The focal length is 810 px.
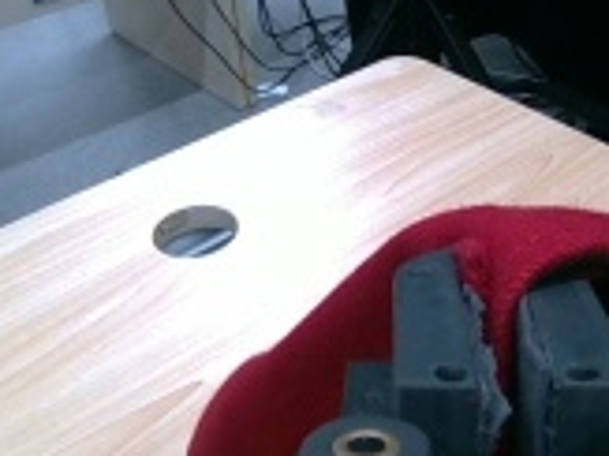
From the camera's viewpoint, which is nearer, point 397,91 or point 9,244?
point 9,244

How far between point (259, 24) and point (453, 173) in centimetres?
126.1

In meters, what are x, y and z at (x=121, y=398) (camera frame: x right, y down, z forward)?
(-0.084, 0.079, 0.384)

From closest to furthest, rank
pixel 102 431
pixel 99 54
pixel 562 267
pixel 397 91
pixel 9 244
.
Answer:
1. pixel 562 267
2. pixel 102 431
3. pixel 9 244
4. pixel 397 91
5. pixel 99 54

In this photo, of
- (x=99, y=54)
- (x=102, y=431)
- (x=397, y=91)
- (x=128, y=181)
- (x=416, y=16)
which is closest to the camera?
(x=102, y=431)

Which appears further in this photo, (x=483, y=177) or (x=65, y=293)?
(x=483, y=177)

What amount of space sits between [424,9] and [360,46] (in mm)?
154

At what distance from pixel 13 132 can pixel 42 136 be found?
0.219ft

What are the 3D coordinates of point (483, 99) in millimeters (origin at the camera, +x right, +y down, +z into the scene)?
(129, -92, 575)

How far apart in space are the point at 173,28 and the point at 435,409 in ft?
5.938

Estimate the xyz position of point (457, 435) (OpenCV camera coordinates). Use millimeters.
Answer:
(15, 20, 77)

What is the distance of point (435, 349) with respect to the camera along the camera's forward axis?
8.4 cm

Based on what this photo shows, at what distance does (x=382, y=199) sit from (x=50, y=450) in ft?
0.761

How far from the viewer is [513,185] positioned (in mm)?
491

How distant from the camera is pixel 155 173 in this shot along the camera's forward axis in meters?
0.532

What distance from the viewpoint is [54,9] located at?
1432 millimetres

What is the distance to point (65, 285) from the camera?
0.451 meters

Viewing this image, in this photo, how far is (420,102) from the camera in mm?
576

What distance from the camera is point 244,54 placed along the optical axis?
1.670 meters

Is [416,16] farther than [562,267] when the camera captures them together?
Yes

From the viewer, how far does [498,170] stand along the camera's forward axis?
50.4cm

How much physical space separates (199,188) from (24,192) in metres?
1.138

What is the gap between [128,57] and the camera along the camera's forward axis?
1972mm
